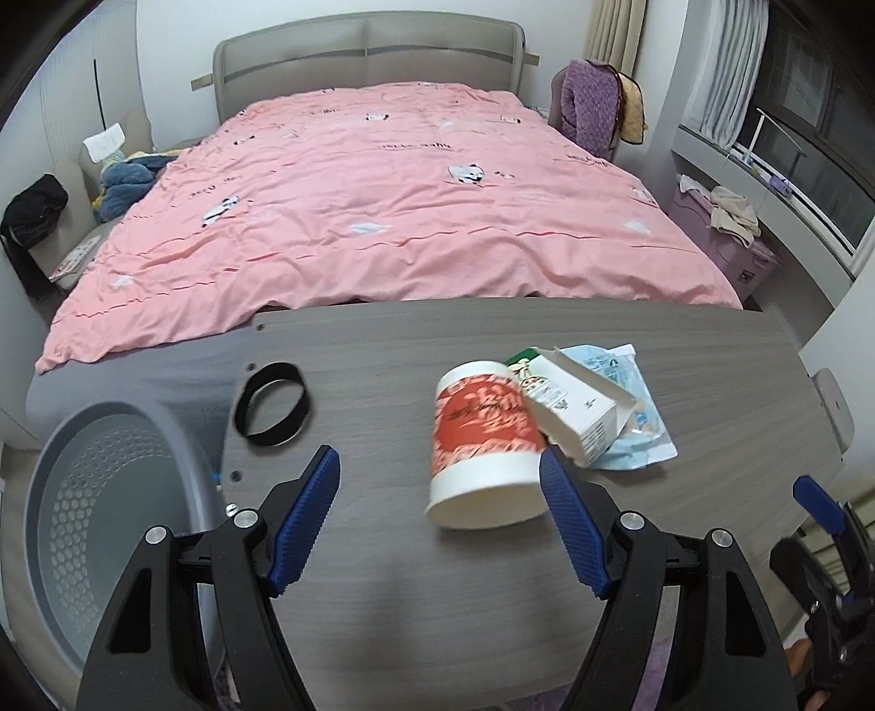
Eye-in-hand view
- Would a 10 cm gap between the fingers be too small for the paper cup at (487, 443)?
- Nope
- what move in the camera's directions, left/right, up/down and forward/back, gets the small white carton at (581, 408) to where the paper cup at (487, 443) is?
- Left by 6.3 cm, then down by 1.1 cm, then back by 3.6 cm
